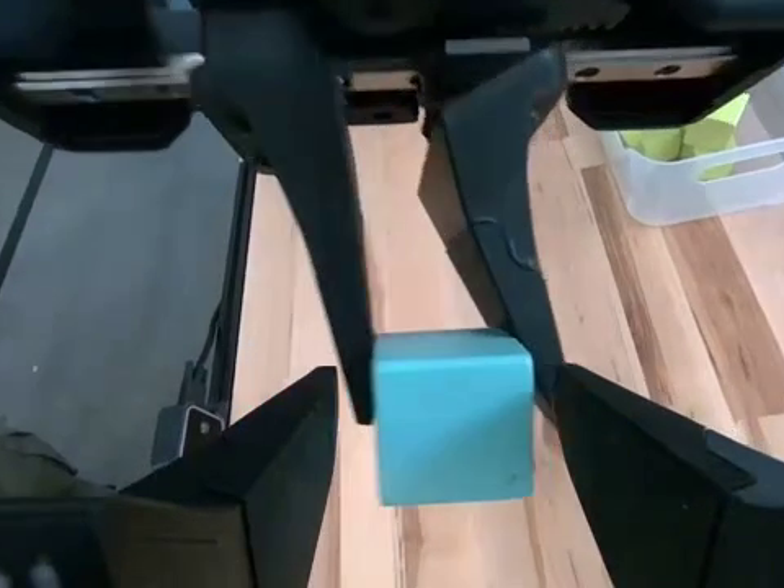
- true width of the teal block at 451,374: 3.5 centimeters
